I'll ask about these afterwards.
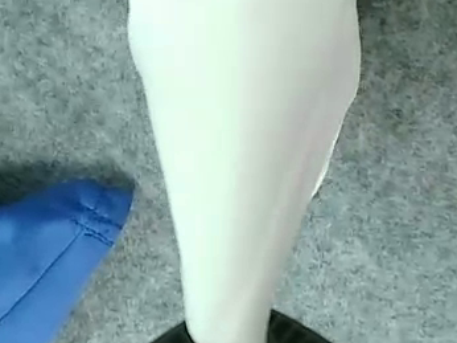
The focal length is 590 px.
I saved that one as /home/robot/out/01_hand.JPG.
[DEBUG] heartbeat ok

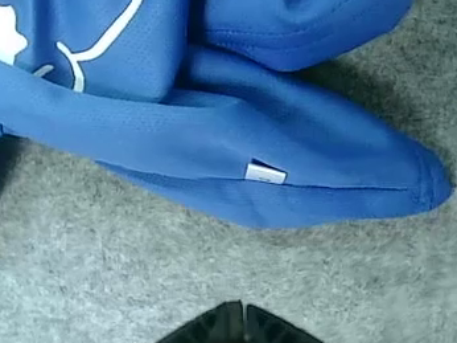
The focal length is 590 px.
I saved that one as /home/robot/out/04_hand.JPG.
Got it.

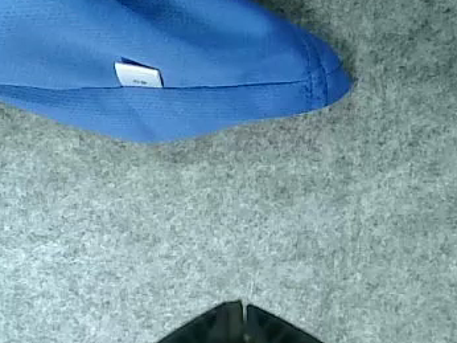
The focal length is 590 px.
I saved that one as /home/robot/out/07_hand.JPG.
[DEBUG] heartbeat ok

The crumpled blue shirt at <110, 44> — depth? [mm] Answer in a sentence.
The camera depth at the crumpled blue shirt at <110, 44> is 190 millimeters.

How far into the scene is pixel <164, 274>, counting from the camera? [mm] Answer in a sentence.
Pixel <164, 274> appears at a camera distance of 247 millimeters.

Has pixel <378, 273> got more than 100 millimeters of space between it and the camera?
Yes

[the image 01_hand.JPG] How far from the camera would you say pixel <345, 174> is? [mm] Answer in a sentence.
From the lens, pixel <345, 174> is about 203 millimeters away.

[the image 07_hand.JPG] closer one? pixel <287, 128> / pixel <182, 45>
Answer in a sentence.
In the depth comparison of pixel <287, 128> and pixel <182, 45>, the closer one is pixel <182, 45>.

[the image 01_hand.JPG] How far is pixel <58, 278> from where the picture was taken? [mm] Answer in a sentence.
The z-distance from the camera to pixel <58, 278> is 212 millimeters.

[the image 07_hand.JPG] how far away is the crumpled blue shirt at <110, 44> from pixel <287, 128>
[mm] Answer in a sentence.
As the crow flies, pixel <287, 128> to the crumpled blue shirt at <110, 44> is 72 millimeters.

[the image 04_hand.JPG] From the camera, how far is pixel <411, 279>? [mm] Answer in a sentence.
Pixel <411, 279> appears at a camera distance of 235 millimeters.

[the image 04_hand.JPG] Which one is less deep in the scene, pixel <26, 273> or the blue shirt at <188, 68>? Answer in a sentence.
Of pixel <26, 273> and the blue shirt at <188, 68>, the camera is closer to the blue shirt at <188, 68>.

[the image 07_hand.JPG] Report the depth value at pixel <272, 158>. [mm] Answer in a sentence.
The z-distance from the camera to pixel <272, 158> is 229 millimeters.

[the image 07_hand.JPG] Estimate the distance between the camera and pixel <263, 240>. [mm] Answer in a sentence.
The distance from the camera to pixel <263, 240> comes out to 235 millimeters.

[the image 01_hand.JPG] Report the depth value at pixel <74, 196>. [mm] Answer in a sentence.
The camera depth at pixel <74, 196> is 207 millimeters.

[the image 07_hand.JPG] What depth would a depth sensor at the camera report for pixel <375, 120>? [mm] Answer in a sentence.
Pixel <375, 120> is at a depth of 220 millimeters.

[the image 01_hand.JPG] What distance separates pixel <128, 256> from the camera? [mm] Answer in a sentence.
Measured from the camera, pixel <128, 256> is 226 millimeters away.

